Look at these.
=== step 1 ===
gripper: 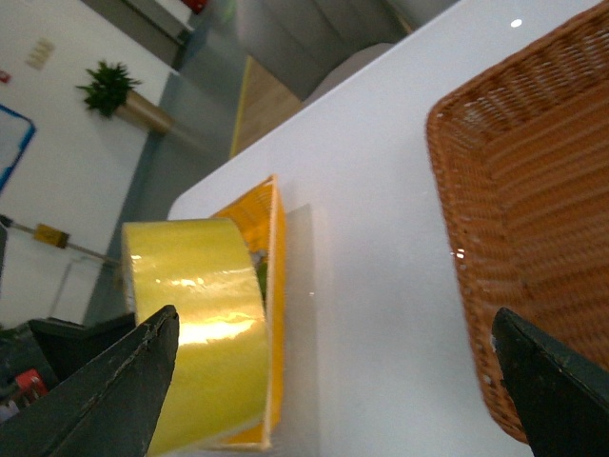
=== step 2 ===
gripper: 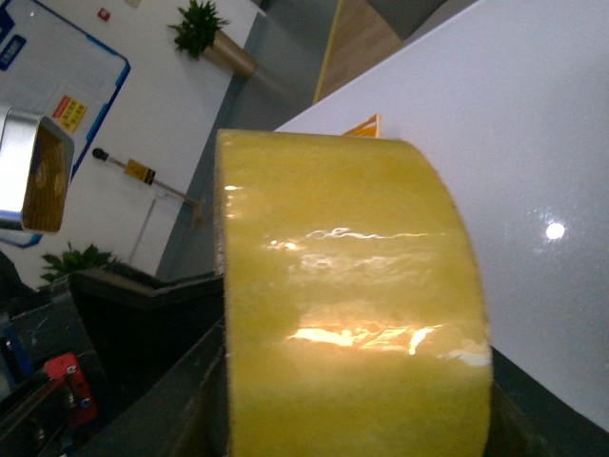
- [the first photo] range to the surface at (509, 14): 494 millimeters
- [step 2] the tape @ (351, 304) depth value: 66 millimeters
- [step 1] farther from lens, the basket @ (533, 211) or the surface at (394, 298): the surface at (394, 298)
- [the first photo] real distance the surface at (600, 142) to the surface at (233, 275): 361 millimeters
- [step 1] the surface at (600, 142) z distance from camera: 337 millimeters
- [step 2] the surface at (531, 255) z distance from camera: 350 millimeters
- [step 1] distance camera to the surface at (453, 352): 365 millimeters
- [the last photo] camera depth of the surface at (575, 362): 290 millimeters
